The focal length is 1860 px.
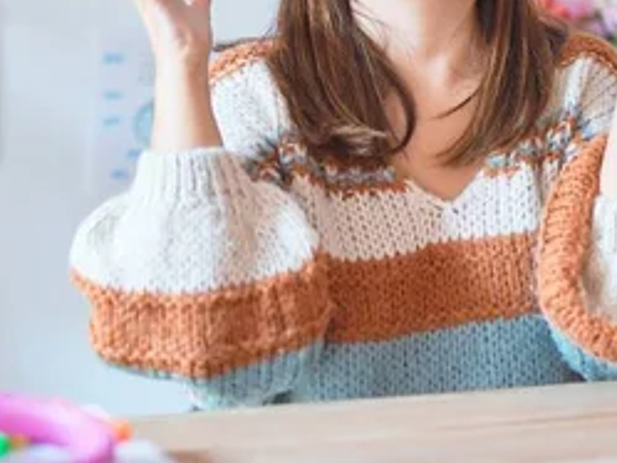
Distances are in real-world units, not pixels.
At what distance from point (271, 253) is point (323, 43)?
28cm

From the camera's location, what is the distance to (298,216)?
1.27 metres

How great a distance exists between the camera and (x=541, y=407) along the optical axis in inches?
45.1

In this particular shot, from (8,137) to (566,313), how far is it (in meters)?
1.19

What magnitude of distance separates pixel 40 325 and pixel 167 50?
1.16 metres

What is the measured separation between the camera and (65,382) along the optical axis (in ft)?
7.78

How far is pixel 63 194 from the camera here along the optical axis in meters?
2.35

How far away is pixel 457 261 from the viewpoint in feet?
4.60

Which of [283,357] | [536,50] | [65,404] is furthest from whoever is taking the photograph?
[536,50]

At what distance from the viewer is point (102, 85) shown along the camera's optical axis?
92.2 inches

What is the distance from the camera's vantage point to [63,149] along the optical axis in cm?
234

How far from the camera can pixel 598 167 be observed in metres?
1.34

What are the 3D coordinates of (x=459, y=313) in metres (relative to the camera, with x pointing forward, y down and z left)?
(1.40, 0.06, -0.11)

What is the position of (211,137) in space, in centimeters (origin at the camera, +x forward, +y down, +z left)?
(126, -6, 7)

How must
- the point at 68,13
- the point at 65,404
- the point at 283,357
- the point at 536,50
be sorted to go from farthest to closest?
the point at 68,13 → the point at 536,50 → the point at 283,357 → the point at 65,404

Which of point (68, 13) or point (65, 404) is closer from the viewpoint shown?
point (65, 404)

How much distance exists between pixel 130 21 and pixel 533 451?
1427mm

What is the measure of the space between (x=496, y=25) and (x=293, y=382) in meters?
0.36

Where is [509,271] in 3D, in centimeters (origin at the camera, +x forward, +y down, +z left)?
(140, 3, -15)

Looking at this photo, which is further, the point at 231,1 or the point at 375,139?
the point at 231,1

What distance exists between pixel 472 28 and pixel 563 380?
11.5 inches

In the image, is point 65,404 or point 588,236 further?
point 588,236

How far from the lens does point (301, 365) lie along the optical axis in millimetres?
1274
